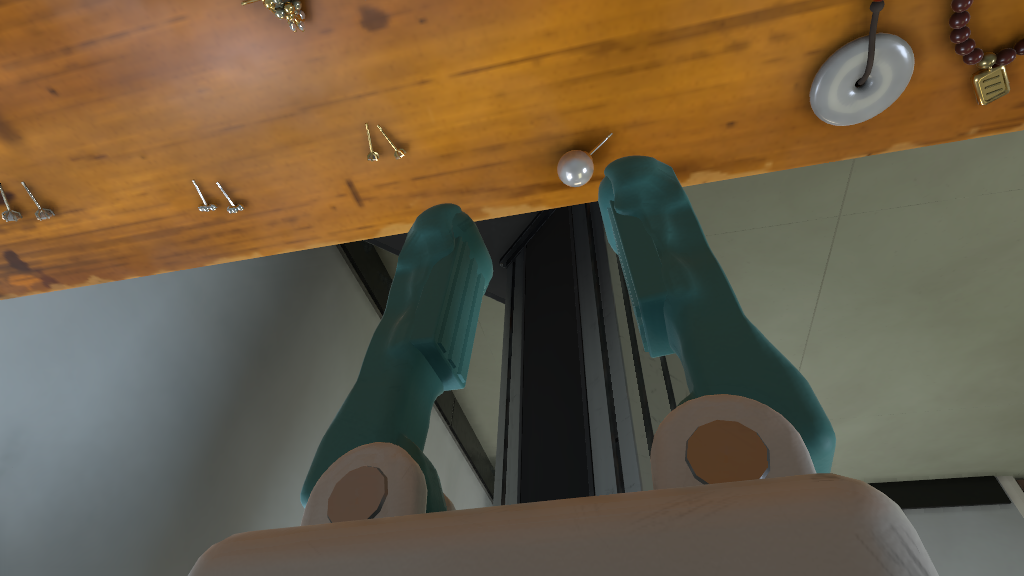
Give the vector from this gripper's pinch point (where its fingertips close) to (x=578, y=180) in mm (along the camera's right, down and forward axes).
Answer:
(14, -20, 46)

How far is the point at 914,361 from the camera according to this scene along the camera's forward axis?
135.3 centimetres

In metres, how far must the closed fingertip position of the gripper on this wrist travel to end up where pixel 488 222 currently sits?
0.66

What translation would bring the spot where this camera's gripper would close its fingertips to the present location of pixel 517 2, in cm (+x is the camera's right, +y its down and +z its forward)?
(-0.6, -6.3, 2.0)

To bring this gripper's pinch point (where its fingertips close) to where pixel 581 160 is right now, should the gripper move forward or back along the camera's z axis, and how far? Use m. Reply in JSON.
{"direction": "forward", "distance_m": 0.044}

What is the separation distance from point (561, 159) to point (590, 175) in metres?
0.01

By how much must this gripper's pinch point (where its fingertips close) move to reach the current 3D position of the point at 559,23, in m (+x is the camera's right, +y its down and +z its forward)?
(0.006, -0.059, 0.023)

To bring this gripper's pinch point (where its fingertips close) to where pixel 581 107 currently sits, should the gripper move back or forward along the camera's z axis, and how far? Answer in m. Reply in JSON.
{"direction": "forward", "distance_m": 0.041}

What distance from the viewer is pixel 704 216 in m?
1.05

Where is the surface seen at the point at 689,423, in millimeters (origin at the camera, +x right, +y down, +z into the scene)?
(23, 17, 66)

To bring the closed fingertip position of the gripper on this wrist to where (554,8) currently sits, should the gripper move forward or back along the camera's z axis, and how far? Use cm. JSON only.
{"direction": "forward", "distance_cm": 2.1}

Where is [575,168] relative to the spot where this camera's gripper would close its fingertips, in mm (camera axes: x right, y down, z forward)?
(13, -23, 43)

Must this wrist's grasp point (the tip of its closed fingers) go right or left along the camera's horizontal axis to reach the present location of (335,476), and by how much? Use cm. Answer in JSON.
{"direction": "left", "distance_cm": 3.4}

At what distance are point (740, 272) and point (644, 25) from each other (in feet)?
3.66

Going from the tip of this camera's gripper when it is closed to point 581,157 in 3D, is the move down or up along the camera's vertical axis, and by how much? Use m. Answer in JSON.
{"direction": "up", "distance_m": 0.027}

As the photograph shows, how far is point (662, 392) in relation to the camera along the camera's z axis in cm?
45.4

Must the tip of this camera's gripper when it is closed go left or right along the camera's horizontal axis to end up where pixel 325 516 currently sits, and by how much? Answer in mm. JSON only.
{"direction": "left", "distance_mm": 33}

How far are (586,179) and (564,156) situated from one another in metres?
0.01

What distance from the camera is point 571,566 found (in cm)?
4.4

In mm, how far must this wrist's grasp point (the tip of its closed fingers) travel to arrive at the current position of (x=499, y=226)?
658
